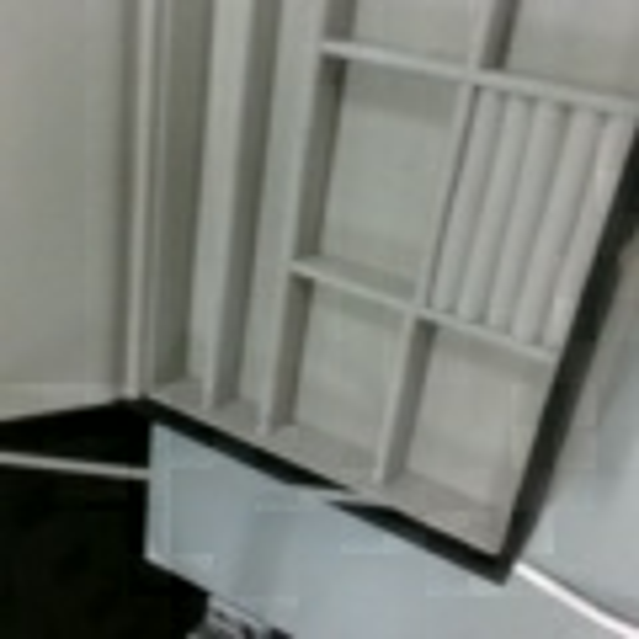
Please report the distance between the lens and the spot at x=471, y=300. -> Roughly 278 mm.
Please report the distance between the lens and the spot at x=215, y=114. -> Roughly 329 mm.
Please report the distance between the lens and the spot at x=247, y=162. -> Roughly 315 mm.
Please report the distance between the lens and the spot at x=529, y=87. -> Roughly 244 mm.
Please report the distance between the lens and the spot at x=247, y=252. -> Roughly 334 mm.
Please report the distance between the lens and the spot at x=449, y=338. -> Roughly 303 mm.
